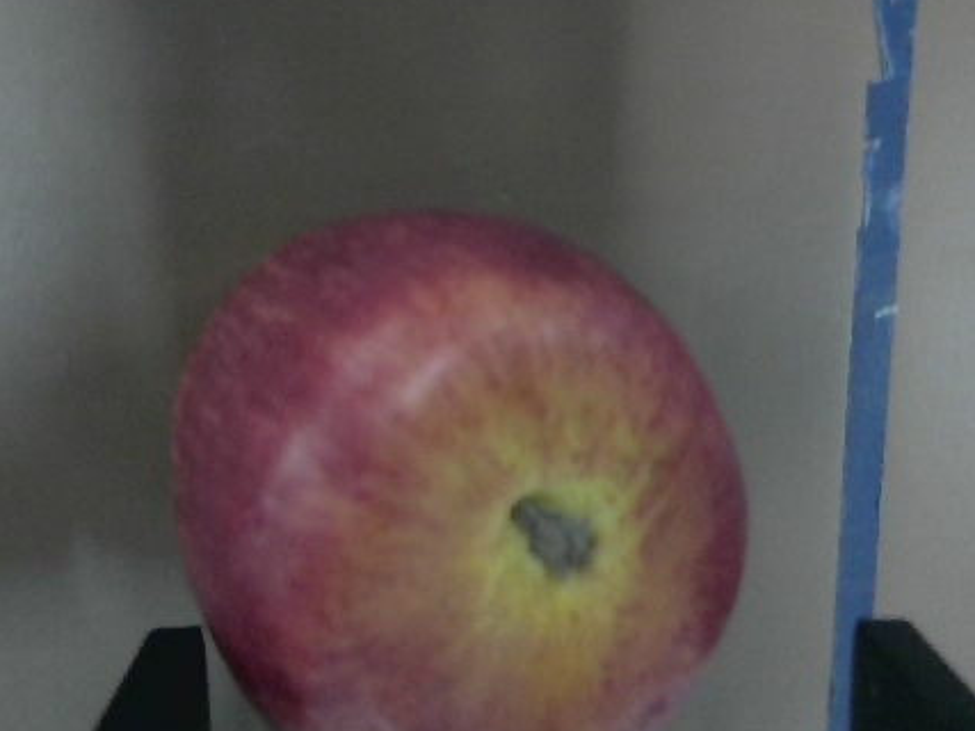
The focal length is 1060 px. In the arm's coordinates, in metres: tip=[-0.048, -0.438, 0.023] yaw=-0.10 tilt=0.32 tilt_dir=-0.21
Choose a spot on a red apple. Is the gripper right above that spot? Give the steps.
Red apple: at (457, 503)
Going straight down, the gripper lands at: (522, 646)
Error right in the picture ≈ -0.021 m
Error up in the picture ≈ 0.037 m
Picture right, in the arm's axes = (cos(yaw), sin(yaw)) = (cos(-0.10), sin(-0.10)) = (0.995, -0.100)
Picture up, in the arm's axes = (-sin(yaw), cos(yaw)) = (0.100, 0.995)
Move = error right × picture right + error up × picture up = -0.021 × (0.995, -0.100) + 0.037 × (0.100, 0.995) = (-0.017, 0.039) m
New position = tip + move = (-0.048, -0.438) + (-0.017, 0.039) = (-0.065, -0.399) m
Length of the move = √((-0.017)² + 0.039²) = 0.043 m
Lined up (within 0.02 m)? 0.043 ≥ 0.02, so no
